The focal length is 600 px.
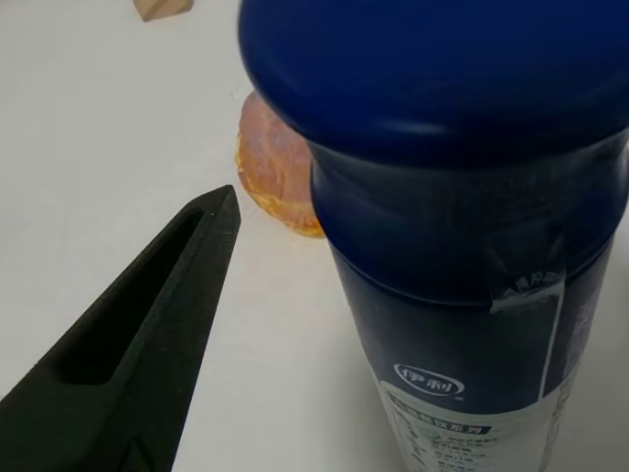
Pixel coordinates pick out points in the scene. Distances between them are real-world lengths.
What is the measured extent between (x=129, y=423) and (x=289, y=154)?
0.171 meters

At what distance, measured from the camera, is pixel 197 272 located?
0.342 ft

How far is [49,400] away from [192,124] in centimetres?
27.2

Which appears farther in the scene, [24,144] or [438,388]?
[24,144]

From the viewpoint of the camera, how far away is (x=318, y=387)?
233mm

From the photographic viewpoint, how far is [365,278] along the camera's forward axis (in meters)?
0.083

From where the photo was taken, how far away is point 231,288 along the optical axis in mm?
268

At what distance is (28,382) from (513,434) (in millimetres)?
89

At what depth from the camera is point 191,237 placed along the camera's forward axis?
0.351ft

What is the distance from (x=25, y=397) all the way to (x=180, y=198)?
232mm

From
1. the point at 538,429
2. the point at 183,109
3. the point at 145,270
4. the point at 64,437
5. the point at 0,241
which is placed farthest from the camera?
the point at 183,109

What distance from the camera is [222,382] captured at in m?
0.242

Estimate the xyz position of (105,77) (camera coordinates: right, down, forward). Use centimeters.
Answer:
(-12.2, -9.4, 37.5)

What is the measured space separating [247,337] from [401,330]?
16.9 centimetres

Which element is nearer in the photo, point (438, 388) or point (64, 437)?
point (64, 437)

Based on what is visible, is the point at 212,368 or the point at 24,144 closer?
the point at 212,368

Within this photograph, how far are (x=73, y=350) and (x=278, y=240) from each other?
0.194 meters

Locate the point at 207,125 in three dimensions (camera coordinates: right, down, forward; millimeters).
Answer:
(-56, -60, 332)

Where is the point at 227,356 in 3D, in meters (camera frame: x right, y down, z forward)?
(-0.034, 0.049, 0.249)

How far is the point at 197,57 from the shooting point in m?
0.370

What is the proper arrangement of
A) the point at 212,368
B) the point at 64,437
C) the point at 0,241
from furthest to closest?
the point at 0,241 → the point at 212,368 → the point at 64,437

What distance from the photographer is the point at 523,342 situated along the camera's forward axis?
3.42 inches

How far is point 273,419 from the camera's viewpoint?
9.03 inches
